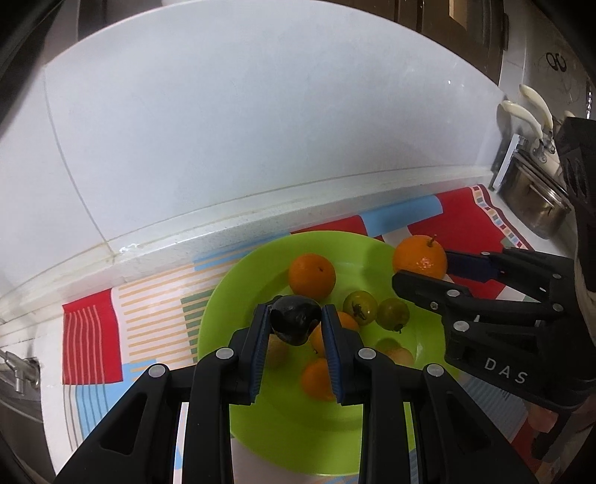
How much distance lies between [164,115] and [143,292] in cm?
16.3

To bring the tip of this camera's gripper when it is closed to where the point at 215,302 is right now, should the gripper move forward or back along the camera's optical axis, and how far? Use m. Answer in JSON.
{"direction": "forward", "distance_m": 0.047}

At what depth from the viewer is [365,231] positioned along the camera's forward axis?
0.25 metres

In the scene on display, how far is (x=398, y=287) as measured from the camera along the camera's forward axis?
13.4 cm

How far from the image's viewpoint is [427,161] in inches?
10.80

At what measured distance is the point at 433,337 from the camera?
0.535ft

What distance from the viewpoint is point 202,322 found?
16.5cm

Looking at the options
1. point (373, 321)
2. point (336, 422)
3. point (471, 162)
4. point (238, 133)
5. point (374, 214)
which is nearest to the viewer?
point (336, 422)

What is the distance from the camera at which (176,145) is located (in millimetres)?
146

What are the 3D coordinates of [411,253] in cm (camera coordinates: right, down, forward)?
(7.6, 0.1, 13.5)

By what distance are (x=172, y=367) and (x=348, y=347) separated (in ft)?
0.51

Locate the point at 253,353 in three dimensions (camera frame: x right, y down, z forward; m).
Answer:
(-0.016, 0.038, 0.079)

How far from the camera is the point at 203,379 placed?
0.199 feet

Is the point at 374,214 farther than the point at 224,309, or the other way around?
the point at 374,214

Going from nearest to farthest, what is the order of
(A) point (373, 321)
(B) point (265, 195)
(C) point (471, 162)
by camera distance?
1. (A) point (373, 321)
2. (B) point (265, 195)
3. (C) point (471, 162)

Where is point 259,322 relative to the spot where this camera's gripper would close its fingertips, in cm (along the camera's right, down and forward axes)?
(-1.6, -0.3, -3.0)

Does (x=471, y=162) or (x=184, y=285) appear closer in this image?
(x=184, y=285)

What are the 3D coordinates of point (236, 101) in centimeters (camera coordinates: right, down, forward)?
(-4.4, -11.5, 14.2)

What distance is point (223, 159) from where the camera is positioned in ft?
0.57

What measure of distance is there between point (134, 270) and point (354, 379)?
218 mm

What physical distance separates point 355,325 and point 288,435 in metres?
0.09

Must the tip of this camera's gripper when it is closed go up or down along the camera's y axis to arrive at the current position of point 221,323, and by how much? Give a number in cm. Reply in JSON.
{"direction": "down", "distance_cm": 2.1}

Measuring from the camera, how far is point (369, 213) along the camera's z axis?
264 mm

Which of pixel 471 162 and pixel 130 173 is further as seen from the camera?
pixel 471 162

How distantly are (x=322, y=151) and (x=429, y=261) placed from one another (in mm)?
143

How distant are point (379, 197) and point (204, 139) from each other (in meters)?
0.21

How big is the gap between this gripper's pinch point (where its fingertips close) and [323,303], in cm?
6.9
